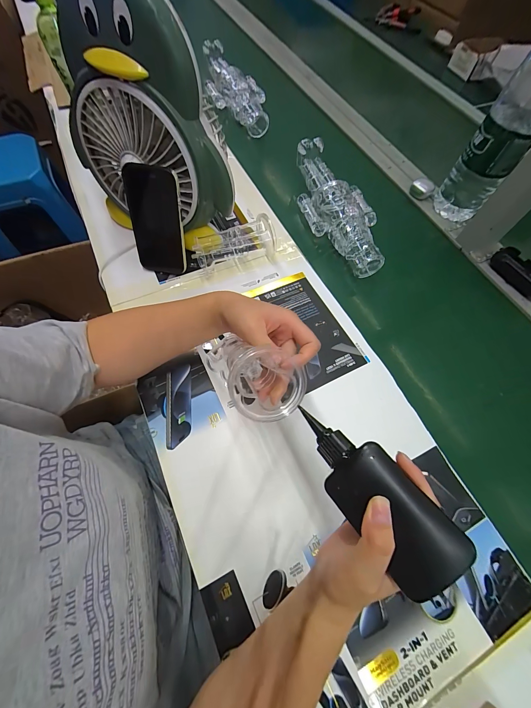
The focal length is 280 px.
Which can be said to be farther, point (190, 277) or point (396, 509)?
point (190, 277)

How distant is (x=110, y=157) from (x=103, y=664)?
56.1 centimetres

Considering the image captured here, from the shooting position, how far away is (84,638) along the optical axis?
0.649ft

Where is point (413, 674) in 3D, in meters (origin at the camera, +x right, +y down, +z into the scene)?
(0.150, 0.325, 0.283)

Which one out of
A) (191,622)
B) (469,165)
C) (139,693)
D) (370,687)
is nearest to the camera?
(139,693)

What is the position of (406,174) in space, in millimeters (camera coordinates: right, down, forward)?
(316, -403, 623)

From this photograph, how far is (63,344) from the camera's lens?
11.79 inches

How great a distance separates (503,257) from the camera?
51.8 centimetres

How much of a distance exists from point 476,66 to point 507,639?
127.8cm

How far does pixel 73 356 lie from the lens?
31.1cm

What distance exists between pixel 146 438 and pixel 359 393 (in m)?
0.344

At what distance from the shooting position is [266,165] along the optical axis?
0.856 metres

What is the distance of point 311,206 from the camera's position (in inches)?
20.43

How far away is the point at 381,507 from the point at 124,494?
24.1 centimetres

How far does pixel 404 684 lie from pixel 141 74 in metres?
0.697

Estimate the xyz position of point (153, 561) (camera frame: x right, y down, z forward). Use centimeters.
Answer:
(-12.7, 23.6, 31.7)

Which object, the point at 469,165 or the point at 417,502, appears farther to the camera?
the point at 469,165

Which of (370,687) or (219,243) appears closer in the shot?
(370,687)

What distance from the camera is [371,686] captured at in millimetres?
276

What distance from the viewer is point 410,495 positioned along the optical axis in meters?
0.193

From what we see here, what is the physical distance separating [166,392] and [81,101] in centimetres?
39.1

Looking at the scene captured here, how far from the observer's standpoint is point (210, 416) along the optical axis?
375 millimetres

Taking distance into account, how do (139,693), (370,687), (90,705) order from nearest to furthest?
(90,705), (139,693), (370,687)
